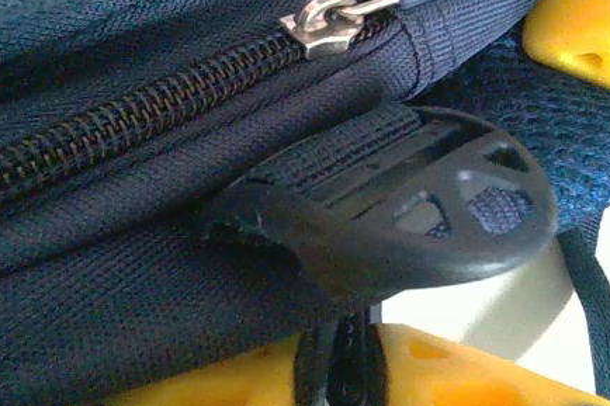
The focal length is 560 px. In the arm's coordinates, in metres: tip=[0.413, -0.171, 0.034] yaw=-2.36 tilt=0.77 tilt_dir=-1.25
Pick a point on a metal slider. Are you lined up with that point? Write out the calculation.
Metal slider: pixel (328, 17)
Spot straight below the gripper: (340, 348)
Error right in the image ≈ -0.009 m
Error up in the image ≈ 0.050 m
Image right, in the arm's axes = (cos(yaw), sin(yaw)) = (cos(-2.36), sin(-2.36)) = (-0.710, -0.704)
Image up, in the arm's axes = (-sin(yaw), cos(yaw)) = (0.704, -0.710)
Move = error right × image right + error up × image up = -0.009 × (-0.710, -0.704) + 0.050 × (0.704, -0.710) = (0.042, -0.029) m
Target = tip + move = (0.413, -0.171) + (0.042, -0.029) = (0.455, -0.200) m
Distance to move = √(0.042² + (-0.029)²) = 0.051 m
Lined up (within 0.02 m)? 0.051 ≥ 0.02, so no
